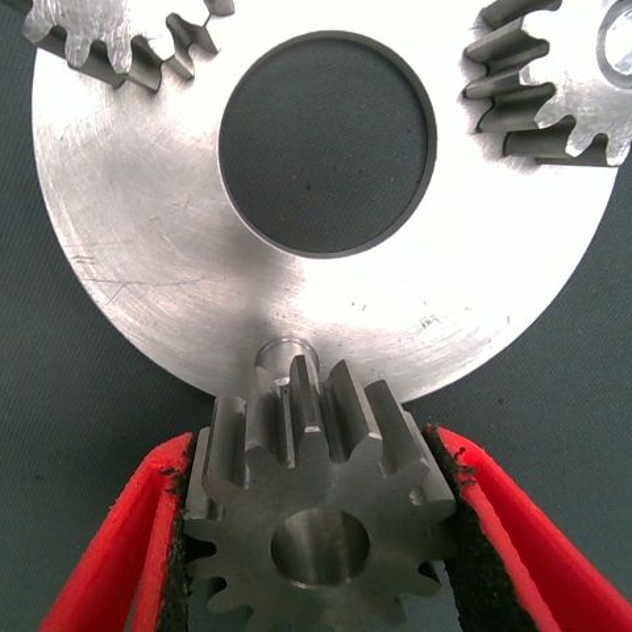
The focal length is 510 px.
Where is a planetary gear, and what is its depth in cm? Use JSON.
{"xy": [320, 499], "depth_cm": 7.3}
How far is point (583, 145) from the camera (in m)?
0.091
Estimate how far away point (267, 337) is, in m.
0.132
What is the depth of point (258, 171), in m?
0.125
